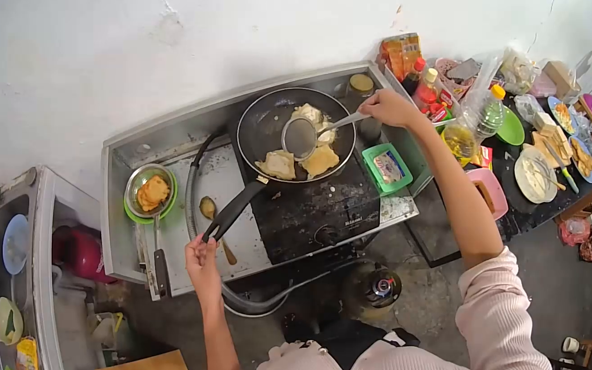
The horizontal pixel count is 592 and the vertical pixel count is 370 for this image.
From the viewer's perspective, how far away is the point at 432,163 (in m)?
0.347

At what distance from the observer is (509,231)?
0.618m

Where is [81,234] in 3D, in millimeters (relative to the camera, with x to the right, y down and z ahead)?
(-961, 205, 948)

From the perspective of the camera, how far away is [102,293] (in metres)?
1.221

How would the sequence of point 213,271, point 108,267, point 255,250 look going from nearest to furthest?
point 213,271 < point 108,267 < point 255,250

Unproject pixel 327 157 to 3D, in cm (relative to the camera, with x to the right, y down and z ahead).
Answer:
(6.8, -5.9, 59.6)

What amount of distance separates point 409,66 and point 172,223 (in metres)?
0.829

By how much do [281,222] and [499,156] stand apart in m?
0.739

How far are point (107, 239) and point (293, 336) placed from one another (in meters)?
1.001

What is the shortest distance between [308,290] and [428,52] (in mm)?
1085

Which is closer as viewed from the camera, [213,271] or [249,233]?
[213,271]

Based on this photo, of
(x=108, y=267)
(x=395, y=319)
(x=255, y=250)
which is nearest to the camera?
(x=108, y=267)

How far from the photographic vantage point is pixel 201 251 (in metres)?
0.439

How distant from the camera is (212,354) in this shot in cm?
35.1

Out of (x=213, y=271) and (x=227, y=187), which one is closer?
(x=213, y=271)

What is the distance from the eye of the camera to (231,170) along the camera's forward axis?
0.767 metres

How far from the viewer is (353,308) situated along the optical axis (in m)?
1.183

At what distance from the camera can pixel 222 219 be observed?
1.524 feet

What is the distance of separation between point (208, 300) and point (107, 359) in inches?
50.20

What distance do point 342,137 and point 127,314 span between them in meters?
1.387

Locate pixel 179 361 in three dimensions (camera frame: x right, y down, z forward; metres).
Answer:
(-0.565, 0.856, 1.056)

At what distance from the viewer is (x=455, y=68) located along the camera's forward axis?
0.714 m
